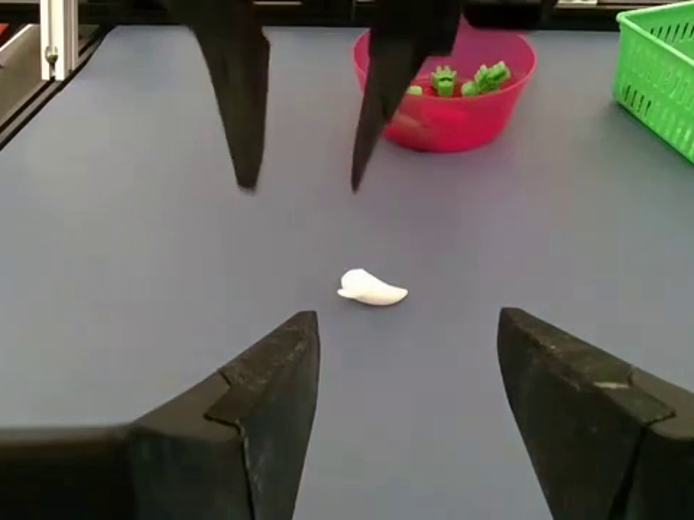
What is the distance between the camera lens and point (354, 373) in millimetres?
208

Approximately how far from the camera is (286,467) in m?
0.080

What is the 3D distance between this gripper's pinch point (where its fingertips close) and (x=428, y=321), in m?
0.118

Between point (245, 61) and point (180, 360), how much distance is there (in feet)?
0.436

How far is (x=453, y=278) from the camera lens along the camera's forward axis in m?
0.239

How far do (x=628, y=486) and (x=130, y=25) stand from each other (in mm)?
536

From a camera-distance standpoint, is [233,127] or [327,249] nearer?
[233,127]

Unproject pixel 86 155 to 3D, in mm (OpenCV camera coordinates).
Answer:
(-179, -72, 326)

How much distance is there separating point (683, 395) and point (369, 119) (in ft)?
0.438

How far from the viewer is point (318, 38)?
16.74 inches

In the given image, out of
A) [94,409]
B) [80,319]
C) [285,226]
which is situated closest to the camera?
[94,409]

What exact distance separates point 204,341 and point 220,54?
0.415 ft

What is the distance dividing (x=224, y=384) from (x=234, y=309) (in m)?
0.168

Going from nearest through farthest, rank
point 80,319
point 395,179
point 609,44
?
point 80,319 → point 395,179 → point 609,44

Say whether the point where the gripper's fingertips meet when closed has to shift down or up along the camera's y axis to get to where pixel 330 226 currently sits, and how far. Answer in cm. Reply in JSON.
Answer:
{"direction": "up", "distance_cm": 3.7}

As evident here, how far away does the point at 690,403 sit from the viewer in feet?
0.203

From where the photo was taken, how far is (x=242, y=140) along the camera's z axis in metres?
0.175

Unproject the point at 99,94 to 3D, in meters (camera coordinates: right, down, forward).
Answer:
(-0.198, -0.133, 0.380)

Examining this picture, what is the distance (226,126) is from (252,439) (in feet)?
0.455

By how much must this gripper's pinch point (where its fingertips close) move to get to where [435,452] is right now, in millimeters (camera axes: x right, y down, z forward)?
(21, 58, 75)

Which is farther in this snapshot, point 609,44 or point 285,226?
point 609,44

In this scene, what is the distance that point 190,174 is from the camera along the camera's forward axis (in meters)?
0.307

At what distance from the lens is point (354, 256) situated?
0.828 feet

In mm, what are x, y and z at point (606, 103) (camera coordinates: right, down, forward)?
(190, -115, 334)

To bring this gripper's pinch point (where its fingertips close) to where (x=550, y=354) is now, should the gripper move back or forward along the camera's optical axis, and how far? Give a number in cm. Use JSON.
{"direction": "back", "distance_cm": 2.9}

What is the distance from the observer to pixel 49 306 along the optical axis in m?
0.241

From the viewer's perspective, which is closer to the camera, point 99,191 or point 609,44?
point 99,191
